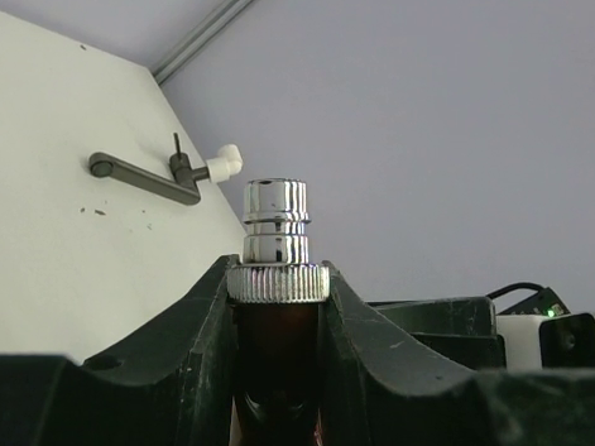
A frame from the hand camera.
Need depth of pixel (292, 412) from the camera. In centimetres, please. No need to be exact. 11 centimetres
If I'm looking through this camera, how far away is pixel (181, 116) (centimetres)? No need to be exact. 94 centimetres
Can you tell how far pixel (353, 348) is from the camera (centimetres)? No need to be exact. 8 centimetres
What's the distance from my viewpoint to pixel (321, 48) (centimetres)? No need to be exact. 85 centimetres
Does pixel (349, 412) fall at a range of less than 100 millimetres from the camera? yes
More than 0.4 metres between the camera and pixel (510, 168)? yes
